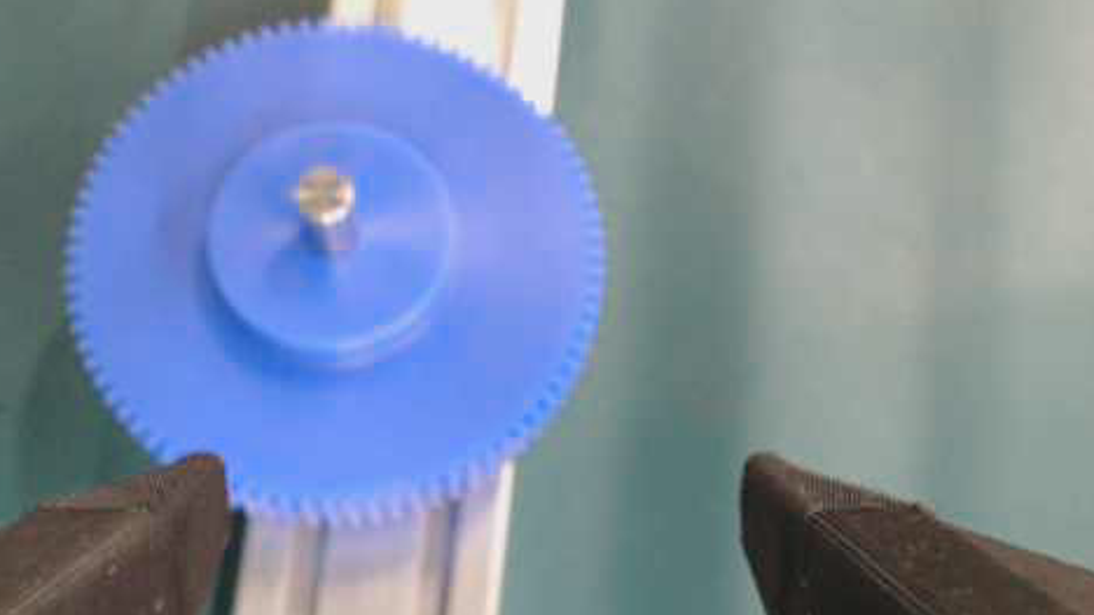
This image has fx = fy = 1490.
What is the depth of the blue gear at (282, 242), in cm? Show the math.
Actual size ≈ 11.9 cm
Endpoints: (108, 142), (560, 401)
Size in pixels = √((560 - 108)² + (401 - 142)²) = 521 px
Distance = focal length × actual size / size in pixels = 1490 × 11.9 / 521 = 34.0 cm
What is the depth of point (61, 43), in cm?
40.8
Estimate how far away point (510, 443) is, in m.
0.324
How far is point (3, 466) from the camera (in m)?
0.355
